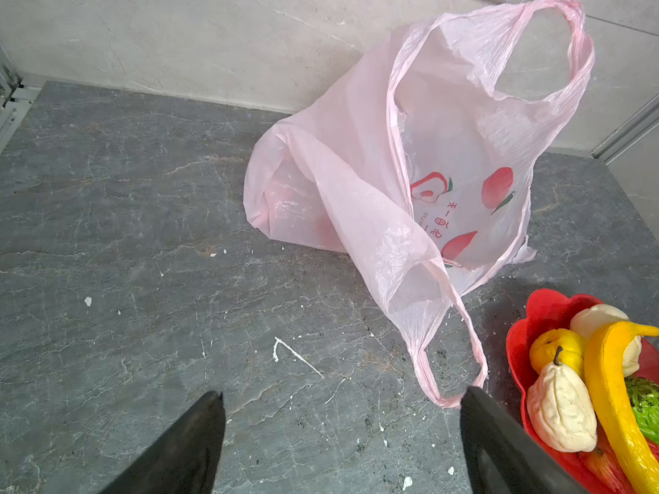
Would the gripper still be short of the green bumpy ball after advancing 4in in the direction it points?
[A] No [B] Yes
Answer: B
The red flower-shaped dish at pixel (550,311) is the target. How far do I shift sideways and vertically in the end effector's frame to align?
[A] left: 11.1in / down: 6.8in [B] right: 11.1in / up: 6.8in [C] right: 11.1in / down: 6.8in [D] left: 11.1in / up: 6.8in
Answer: C
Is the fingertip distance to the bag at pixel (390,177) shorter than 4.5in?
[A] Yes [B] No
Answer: B
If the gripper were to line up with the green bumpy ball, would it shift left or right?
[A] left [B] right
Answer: B
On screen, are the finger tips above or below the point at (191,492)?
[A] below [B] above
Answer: B
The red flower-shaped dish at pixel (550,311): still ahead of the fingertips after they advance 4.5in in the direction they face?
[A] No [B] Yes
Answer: B
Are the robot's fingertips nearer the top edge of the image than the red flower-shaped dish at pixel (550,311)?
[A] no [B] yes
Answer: A
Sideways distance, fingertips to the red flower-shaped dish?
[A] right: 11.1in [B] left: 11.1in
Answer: A
